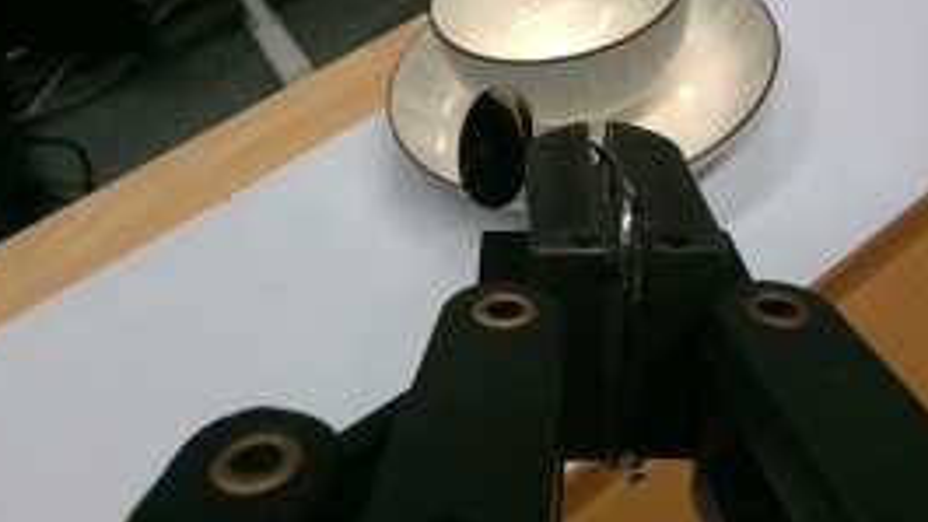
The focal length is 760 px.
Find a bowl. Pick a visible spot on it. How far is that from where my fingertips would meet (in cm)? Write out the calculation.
Where the fingertips would meet: pixel (590, 215), depth ≈ 11.4 cm
Bowl: pixel (558, 8), depth ≈ 37.5 cm
Ahead = object depth - fingertip depth = 37.5 - 11.4 = 26.1 cm
Right of the fingertips ≈ 0.7 cm
Down from the fingertips ≈ -8.5 cm
Straight-line distance = √(ahead² + right² + down²) = √(26.1² + 0.7² + (-8.5)²) = 27.5 cm
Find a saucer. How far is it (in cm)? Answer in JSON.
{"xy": [702, 103], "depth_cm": 35.1}
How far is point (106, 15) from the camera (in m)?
1.563
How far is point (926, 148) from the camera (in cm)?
31.4
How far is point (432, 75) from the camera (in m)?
0.380
